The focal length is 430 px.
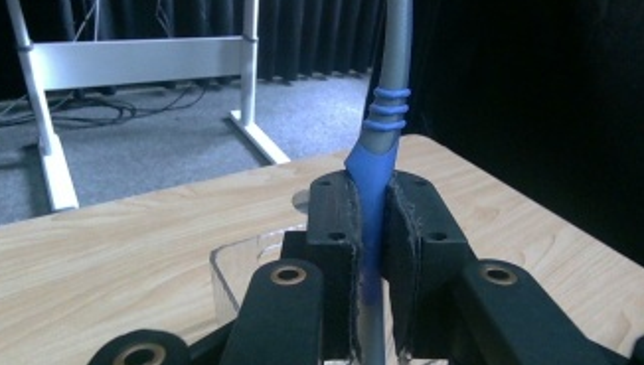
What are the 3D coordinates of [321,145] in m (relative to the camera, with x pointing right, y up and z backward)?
(-0.003, 0.162, -1.876)

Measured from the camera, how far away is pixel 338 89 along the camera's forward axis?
248.0cm

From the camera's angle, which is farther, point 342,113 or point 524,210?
point 342,113

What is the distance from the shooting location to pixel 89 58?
1416 mm

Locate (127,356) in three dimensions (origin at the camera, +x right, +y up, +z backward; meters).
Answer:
(-0.026, -0.023, -0.057)

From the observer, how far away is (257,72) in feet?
7.72

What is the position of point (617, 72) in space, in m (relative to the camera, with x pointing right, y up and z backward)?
(0.760, 0.285, -1.094)

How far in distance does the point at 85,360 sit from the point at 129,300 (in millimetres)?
52

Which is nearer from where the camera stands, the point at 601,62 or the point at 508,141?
the point at 601,62

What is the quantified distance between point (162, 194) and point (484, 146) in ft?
4.19

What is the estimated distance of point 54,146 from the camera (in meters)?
1.46

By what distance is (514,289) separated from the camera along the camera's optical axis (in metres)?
0.07

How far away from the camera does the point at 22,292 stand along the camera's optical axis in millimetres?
310

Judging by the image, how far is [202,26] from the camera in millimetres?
1938

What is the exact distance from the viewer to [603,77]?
44.28 inches

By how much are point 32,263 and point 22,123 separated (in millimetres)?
1667

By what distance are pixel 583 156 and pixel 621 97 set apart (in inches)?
7.13

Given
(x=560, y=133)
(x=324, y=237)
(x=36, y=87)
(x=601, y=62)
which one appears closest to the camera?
(x=324, y=237)

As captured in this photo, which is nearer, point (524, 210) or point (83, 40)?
point (524, 210)

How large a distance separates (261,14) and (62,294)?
210.5cm

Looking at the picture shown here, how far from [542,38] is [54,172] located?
1.54 metres

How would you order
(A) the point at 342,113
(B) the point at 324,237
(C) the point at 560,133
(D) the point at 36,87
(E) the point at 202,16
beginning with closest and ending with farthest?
1. (B) the point at 324,237
2. (C) the point at 560,133
3. (D) the point at 36,87
4. (E) the point at 202,16
5. (A) the point at 342,113

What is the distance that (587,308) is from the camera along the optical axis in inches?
14.71
